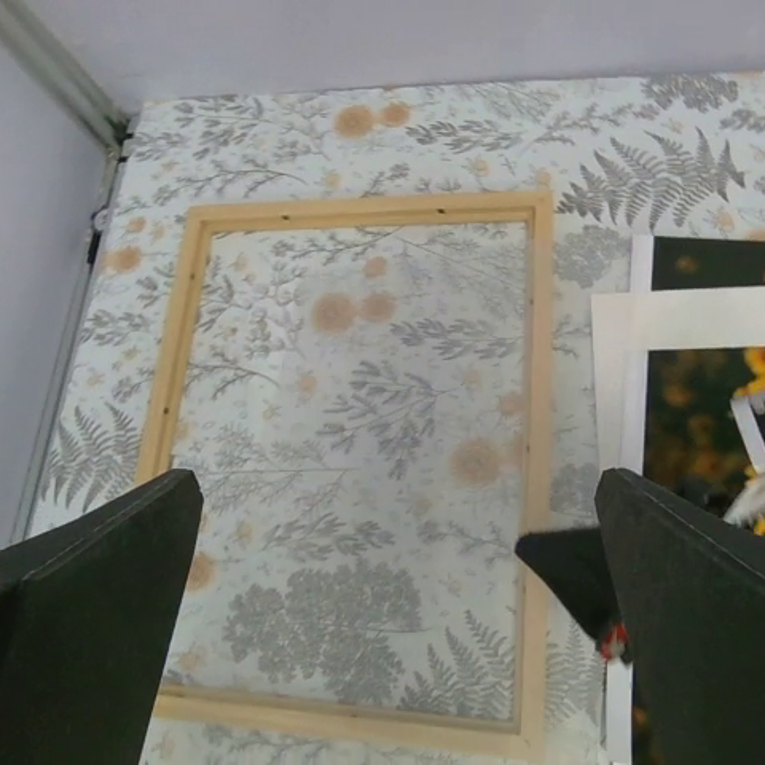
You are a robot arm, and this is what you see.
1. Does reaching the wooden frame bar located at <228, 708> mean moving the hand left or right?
left
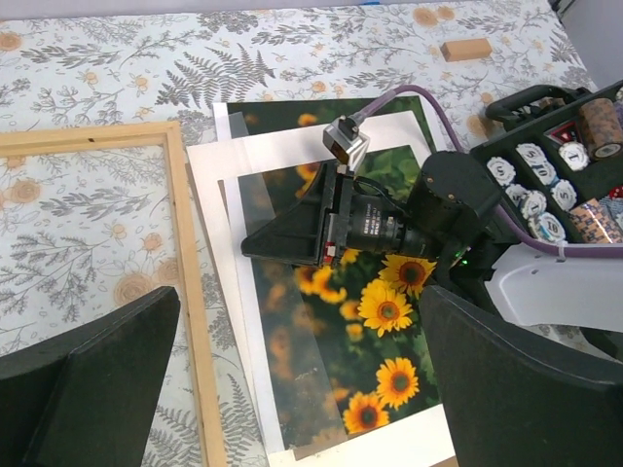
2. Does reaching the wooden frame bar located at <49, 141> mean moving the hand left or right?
left
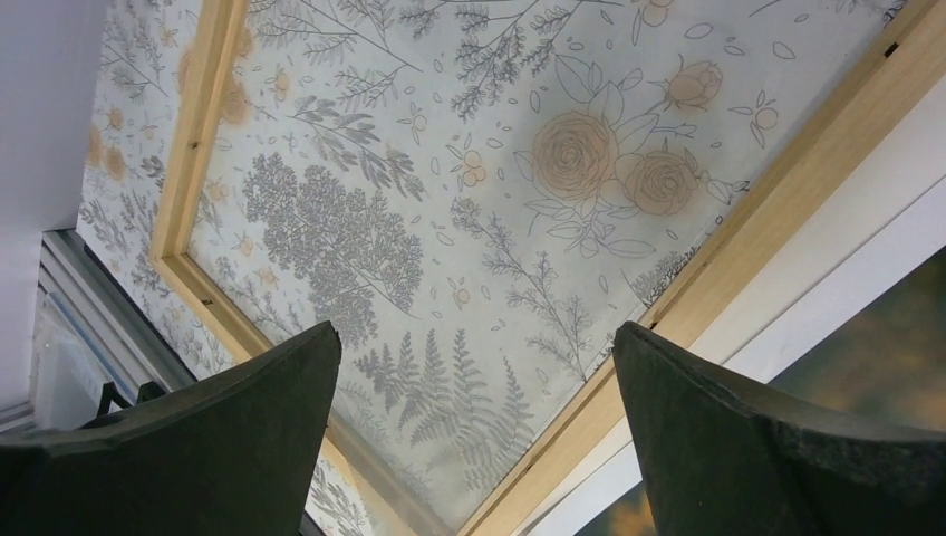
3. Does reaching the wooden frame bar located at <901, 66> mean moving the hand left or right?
right
